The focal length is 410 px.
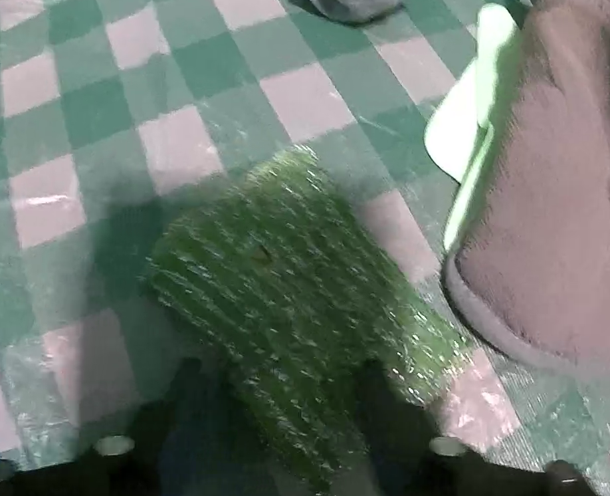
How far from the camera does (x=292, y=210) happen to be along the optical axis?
0.149 metres

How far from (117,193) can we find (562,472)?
16.7cm

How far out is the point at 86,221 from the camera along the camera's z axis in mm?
139

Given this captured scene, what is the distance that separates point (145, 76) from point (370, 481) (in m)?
0.188

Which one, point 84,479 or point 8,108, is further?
point 8,108

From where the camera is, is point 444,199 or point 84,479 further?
point 444,199

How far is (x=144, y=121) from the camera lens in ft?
0.509

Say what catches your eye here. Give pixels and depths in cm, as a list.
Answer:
- checked table (162, 34): 16.7 cm

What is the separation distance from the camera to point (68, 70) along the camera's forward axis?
0.156 metres

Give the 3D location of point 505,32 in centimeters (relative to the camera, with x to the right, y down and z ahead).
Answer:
(11.3, -12.0, 18.5)

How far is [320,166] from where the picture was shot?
6.23 inches

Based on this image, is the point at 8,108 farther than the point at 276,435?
Yes

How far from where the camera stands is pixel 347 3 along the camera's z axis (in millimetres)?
162

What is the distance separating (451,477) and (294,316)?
79 millimetres

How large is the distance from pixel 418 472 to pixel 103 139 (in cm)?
16.0

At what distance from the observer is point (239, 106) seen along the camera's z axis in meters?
0.162

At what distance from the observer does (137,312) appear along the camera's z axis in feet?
0.435

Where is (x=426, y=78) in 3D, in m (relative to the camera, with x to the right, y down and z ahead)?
(0.058, -0.080, 0.175)
